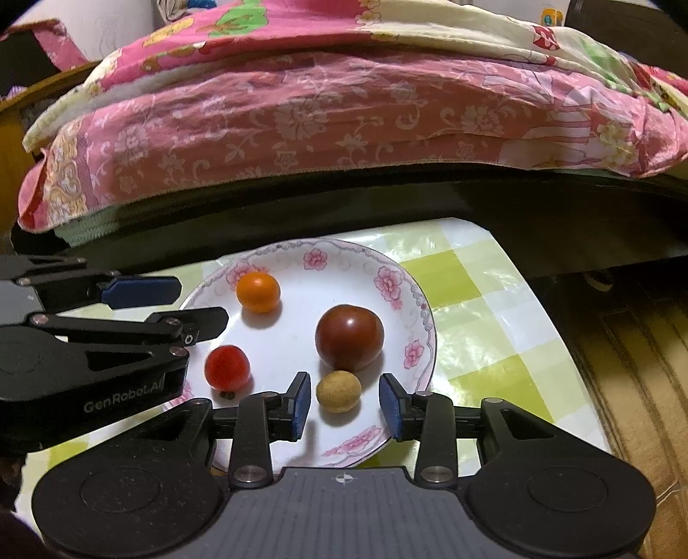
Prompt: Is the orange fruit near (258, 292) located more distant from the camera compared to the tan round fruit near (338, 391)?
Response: yes

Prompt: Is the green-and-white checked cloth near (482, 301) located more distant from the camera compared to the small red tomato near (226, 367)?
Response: yes

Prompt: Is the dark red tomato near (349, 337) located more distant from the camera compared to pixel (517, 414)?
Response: yes

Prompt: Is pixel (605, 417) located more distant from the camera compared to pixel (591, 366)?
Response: no

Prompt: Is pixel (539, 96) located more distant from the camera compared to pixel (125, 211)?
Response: no

